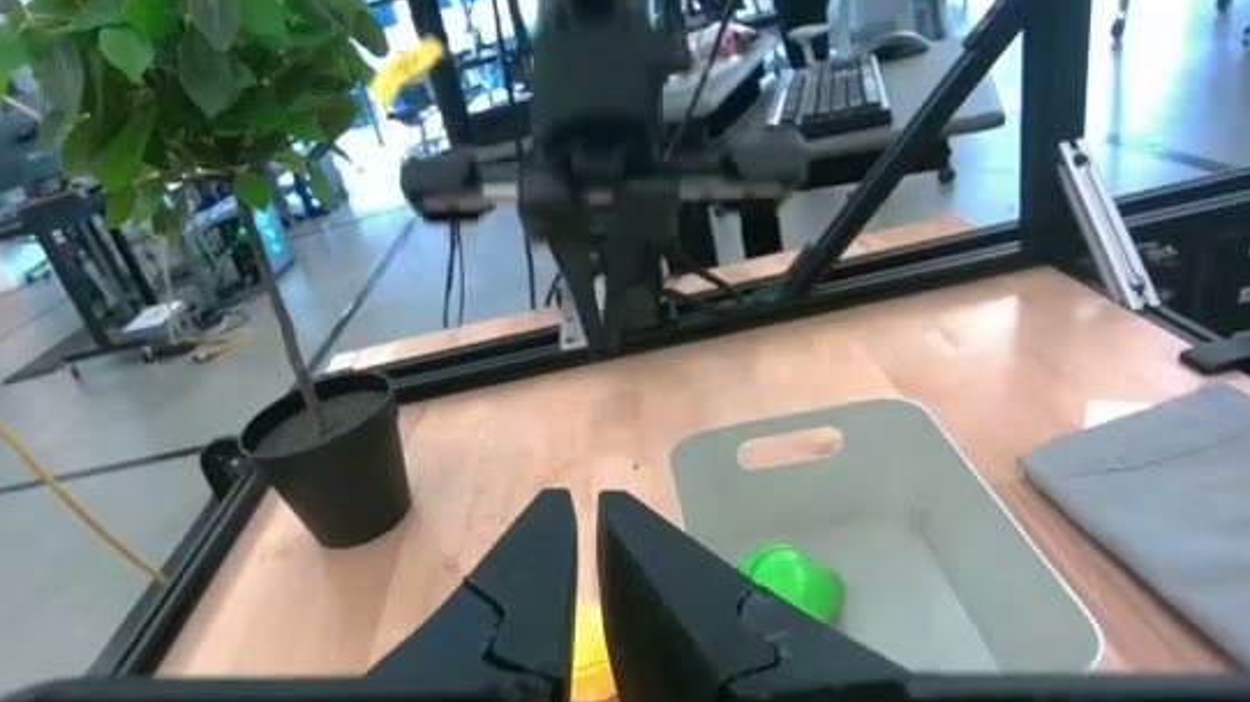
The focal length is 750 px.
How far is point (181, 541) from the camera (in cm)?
241.8
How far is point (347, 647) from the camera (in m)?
0.470
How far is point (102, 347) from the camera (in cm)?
440.1
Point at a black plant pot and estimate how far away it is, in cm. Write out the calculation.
Location: (338, 476)
Endpoints: (270, 479), (400, 446)
Span in the image = √((400 - 270)² + (479 - 446)²) = 134 px
Actual span ≈ 9.4 cm
Depth = focal length · actual span / span in the image = 750 · 9.4 / 134 = 52.6 cm
